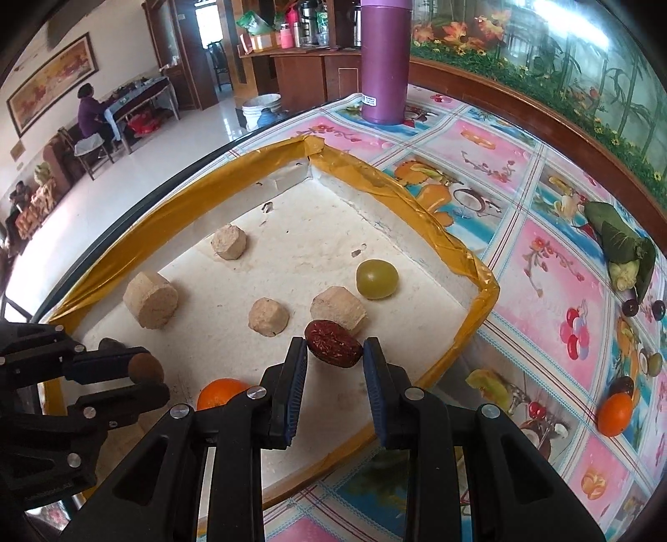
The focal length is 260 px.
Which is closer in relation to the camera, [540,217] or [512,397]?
[512,397]

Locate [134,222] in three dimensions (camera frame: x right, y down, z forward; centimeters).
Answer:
(-22.4, -6.4, 22.3)

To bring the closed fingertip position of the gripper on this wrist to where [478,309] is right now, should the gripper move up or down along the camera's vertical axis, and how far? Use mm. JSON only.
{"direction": "up", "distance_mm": 20}

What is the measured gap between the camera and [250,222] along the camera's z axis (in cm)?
19.8

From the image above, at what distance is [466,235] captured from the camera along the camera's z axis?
187 millimetres

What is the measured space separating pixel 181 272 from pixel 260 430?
157 mm

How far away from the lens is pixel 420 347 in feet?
0.456

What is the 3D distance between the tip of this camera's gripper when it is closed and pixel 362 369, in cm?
2.2

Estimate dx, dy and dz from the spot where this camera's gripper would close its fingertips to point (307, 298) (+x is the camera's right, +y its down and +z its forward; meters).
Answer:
(-0.016, -0.024, 0.033)

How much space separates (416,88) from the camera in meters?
0.368

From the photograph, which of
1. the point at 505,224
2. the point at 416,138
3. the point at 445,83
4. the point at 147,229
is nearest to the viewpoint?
the point at 147,229

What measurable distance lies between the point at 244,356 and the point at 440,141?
1.055 ft

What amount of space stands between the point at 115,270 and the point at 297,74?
1495 millimetres

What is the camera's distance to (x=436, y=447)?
0.053 m

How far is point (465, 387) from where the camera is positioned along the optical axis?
4.94 inches

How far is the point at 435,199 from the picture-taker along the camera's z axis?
0.211m

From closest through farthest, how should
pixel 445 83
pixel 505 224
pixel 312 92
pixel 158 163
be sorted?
pixel 505 224 → pixel 445 83 → pixel 312 92 → pixel 158 163

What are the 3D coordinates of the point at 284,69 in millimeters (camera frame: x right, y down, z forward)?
(-276, -1232, 1127)

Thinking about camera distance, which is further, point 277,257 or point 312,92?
point 312,92

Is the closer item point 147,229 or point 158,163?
point 147,229

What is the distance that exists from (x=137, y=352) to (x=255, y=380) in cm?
7.3

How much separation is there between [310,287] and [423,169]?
0.177 m

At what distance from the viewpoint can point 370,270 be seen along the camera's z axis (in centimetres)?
14.7

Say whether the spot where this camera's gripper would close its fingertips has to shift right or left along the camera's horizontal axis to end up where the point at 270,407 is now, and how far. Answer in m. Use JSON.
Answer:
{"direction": "left", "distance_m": 0.021}

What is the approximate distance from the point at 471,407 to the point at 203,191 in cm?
23.1

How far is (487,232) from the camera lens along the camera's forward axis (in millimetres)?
188

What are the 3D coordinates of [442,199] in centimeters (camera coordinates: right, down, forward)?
(10.1, -7.1, 21.0)
